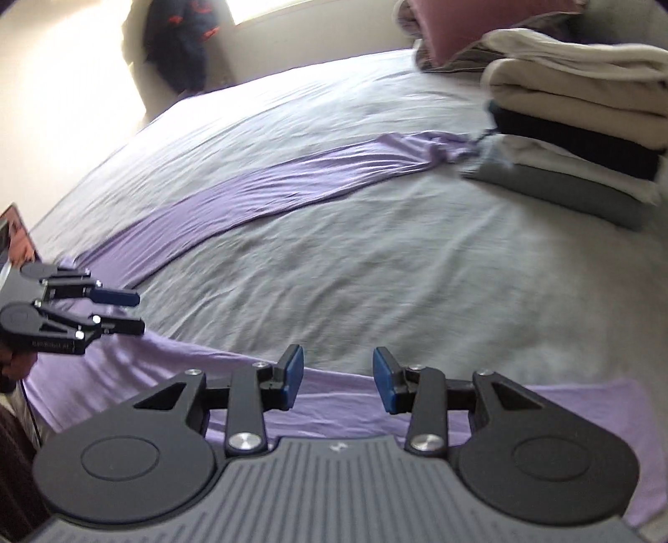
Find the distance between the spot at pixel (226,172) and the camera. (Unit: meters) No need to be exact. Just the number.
0.49
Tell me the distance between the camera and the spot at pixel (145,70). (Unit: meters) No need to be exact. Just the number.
1.83
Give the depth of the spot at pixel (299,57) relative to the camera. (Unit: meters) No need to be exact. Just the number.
2.14
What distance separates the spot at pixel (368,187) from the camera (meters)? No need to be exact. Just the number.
0.35
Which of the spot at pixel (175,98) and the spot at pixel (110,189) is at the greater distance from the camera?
spot at pixel (175,98)
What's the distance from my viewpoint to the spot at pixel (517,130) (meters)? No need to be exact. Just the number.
0.24
